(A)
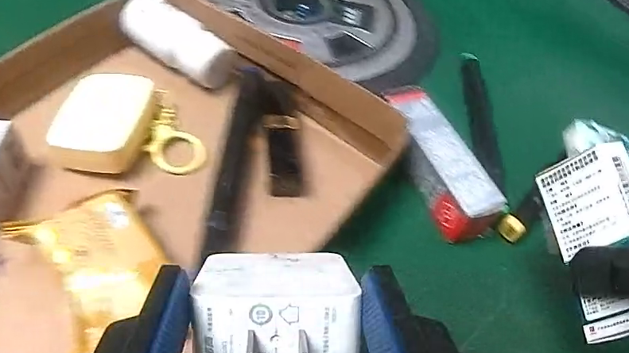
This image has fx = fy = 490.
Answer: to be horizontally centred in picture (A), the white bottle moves right.
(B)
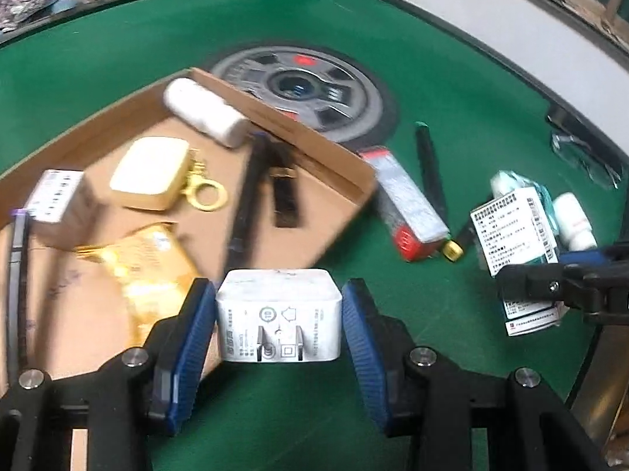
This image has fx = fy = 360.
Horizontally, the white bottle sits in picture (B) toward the left.
